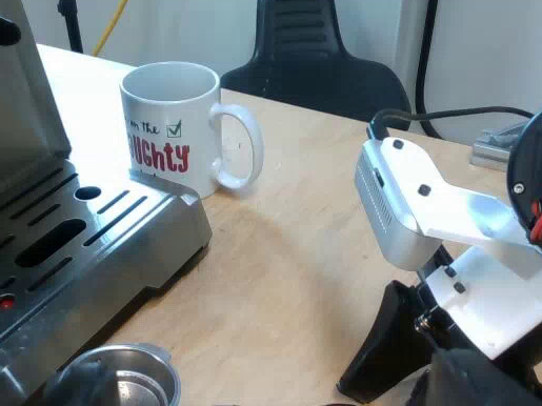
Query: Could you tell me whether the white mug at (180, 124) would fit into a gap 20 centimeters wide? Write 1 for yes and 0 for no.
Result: 1
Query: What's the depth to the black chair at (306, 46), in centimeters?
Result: Close to 119.3 centimeters.
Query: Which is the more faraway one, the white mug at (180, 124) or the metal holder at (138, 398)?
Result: The farther one is the white mug.
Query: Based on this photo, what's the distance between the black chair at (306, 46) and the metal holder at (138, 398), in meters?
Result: It comes to 0.995 meters.
